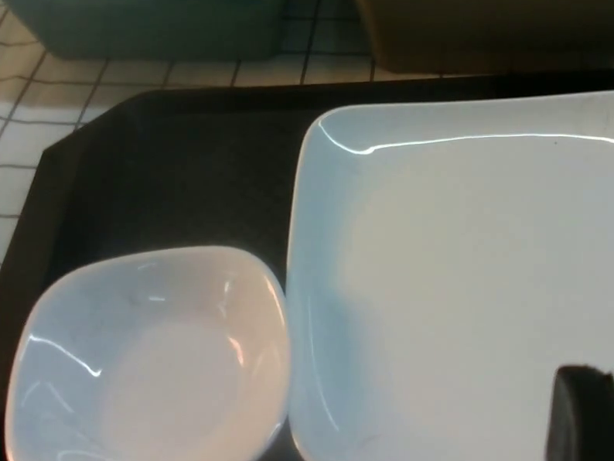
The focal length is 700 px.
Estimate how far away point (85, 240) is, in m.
0.398
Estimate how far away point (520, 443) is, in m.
0.327
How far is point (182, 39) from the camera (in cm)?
48.7
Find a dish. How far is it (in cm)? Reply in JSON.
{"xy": [148, 368], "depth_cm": 35.4}
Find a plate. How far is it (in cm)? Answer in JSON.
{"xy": [535, 268], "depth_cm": 38.9}
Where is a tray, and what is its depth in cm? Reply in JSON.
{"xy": [186, 175], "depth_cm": 44.0}
